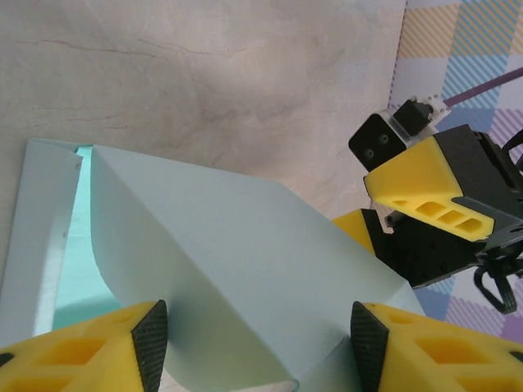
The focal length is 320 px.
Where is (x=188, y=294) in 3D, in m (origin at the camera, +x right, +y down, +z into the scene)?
(-0.021, 0.029, 0.093)

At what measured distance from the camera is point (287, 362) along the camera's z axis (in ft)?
0.241

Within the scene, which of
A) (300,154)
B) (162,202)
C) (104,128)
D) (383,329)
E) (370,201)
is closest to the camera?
(383,329)

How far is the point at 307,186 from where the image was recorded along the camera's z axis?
1.203 feet

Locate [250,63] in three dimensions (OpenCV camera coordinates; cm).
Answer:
(-0.9, -9.9, 24.1)

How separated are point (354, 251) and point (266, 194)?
0.194 feet

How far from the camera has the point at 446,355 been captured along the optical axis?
71mm

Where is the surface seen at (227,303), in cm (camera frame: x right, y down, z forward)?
(-0.9, 2.8, 8.3)

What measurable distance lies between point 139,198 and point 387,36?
1.709 ft

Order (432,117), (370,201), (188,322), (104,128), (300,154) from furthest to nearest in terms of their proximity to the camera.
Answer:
1. (370,201)
2. (300,154)
3. (432,117)
4. (104,128)
5. (188,322)

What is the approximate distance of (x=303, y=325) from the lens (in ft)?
0.293

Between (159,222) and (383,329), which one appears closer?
(383,329)

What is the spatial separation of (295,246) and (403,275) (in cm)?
12.9

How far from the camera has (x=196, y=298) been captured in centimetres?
9.1

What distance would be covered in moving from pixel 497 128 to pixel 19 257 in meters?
0.680

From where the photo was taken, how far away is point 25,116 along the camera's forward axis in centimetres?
12.9

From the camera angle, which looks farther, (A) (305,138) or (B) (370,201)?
(B) (370,201)

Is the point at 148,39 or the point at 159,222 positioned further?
the point at 148,39

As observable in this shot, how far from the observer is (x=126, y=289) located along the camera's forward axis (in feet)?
0.397

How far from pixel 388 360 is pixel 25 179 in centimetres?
14.8

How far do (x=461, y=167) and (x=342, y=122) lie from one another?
276mm

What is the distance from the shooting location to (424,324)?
0.244ft

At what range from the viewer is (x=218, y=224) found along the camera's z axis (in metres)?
0.121
